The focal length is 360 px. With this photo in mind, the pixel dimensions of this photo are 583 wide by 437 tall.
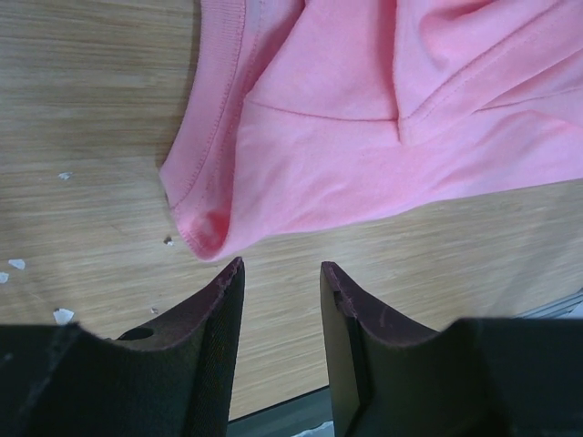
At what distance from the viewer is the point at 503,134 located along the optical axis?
0.745 feet

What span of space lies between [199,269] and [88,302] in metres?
0.061

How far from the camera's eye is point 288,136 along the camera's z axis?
163 millimetres

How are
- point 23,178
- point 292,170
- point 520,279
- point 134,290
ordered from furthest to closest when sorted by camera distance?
1. point 520,279
2. point 134,290
3. point 292,170
4. point 23,178

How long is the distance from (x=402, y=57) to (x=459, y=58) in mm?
37

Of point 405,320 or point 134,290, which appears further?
point 134,290

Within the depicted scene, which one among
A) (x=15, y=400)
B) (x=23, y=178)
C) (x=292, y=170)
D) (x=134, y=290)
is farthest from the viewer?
(x=134, y=290)

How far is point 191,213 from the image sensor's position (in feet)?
0.561

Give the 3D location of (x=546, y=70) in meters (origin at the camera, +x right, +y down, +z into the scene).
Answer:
(0.142, -0.084, 0.197)

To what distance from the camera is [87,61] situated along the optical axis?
0.122 meters

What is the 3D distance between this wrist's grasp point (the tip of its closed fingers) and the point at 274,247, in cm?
7.5

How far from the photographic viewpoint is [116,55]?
0.124 metres

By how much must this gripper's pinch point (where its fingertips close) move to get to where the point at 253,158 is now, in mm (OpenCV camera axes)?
(-14, -46, 12)

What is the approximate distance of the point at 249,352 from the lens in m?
0.295

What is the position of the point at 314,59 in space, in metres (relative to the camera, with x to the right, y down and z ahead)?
(0.009, -0.064, 0.143)

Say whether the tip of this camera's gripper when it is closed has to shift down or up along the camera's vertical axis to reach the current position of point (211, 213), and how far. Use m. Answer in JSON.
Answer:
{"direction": "up", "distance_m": 0.022}

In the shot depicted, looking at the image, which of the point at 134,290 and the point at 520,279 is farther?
the point at 520,279

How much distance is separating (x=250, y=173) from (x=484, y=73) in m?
0.127

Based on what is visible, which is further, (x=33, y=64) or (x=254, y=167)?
(x=254, y=167)

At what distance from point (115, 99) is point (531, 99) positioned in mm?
225

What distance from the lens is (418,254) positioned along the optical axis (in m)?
0.306

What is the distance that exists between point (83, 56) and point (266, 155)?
0.078 m

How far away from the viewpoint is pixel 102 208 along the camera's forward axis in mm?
159

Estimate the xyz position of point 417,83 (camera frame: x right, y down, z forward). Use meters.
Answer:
(0.058, -0.064, 0.165)

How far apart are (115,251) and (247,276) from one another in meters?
0.083

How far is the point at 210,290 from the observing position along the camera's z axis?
0.345 ft

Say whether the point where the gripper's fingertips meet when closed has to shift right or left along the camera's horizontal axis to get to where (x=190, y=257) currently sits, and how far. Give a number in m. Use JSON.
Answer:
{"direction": "left", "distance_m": 0.053}
